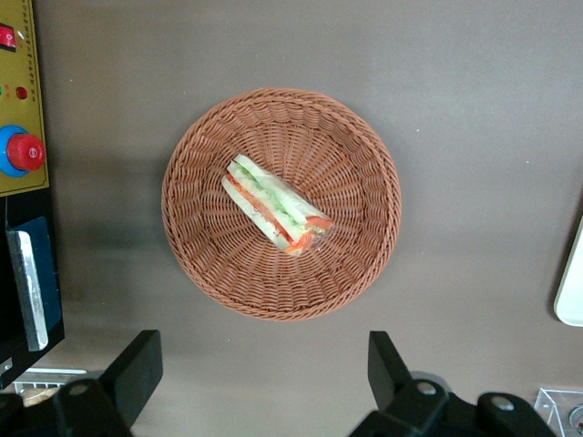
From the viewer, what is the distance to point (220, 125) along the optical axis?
0.42 meters

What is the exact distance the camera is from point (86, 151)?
0.47 metres

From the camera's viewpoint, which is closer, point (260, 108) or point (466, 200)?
point (260, 108)

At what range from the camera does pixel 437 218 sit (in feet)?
1.58

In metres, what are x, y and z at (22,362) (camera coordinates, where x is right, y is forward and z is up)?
(-0.337, 0.436, -0.173)

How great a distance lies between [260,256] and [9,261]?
0.955ft

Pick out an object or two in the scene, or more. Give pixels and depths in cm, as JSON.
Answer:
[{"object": "wicker basket", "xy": [196, 240], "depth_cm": 47.4}]

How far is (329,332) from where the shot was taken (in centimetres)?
54.1

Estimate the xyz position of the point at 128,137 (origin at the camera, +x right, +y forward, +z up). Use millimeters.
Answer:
(-219, 466, 113)

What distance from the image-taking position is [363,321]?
1.748ft

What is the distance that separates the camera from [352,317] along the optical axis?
531 mm

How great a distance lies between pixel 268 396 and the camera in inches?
22.82

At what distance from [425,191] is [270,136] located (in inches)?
8.63

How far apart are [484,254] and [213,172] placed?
1.282ft

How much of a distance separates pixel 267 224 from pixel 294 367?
0.961ft

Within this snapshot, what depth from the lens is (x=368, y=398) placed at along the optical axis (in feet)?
1.88

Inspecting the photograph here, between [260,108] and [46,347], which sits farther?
[46,347]
